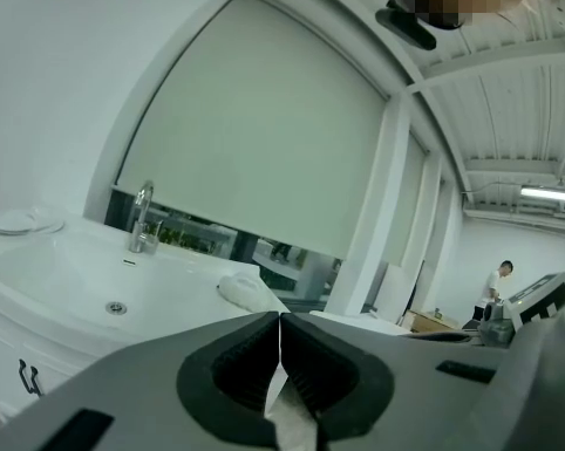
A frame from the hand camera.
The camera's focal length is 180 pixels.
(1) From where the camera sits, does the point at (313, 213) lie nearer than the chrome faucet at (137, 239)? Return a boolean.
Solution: false
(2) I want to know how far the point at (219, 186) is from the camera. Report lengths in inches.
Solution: It's about 33.2in away.
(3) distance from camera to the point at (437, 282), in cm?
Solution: Roughly 222.0cm.
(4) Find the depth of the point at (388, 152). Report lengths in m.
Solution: It's roughly 1.289m from the lens.
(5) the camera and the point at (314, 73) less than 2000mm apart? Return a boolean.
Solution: true
